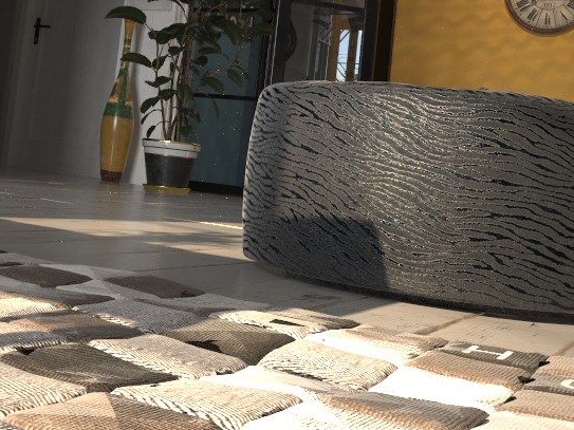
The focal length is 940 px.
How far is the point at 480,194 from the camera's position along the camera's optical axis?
1427 millimetres

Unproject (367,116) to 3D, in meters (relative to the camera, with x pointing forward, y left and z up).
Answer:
(1.47, -0.13, 0.15)

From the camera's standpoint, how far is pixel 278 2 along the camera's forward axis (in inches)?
214

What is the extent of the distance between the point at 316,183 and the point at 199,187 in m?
4.69

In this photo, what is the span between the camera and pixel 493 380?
0.86 metres

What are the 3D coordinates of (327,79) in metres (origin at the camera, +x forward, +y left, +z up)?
(5.59, -0.24, 0.81)

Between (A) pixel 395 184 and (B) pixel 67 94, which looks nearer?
(A) pixel 395 184

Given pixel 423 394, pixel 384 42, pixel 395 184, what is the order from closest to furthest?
1. pixel 423 394
2. pixel 395 184
3. pixel 384 42

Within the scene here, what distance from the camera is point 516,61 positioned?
26.1 ft

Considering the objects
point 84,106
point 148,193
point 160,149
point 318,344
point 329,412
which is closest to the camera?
point 329,412

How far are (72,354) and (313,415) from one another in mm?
204

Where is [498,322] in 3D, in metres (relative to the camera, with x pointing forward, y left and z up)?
(1.44, -0.31, -0.15)

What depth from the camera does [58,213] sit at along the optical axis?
8.30 feet

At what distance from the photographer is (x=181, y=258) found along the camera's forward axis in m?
1.75

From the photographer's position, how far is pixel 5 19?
701 centimetres

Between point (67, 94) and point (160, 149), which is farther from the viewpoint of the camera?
point (67, 94)

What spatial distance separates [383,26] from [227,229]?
5.74m

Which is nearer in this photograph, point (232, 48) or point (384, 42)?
point (232, 48)

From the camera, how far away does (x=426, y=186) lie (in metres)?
1.43

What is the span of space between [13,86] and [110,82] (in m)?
0.87

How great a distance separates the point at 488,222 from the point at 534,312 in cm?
20

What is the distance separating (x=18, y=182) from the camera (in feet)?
14.1

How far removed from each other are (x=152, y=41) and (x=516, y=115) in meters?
4.99
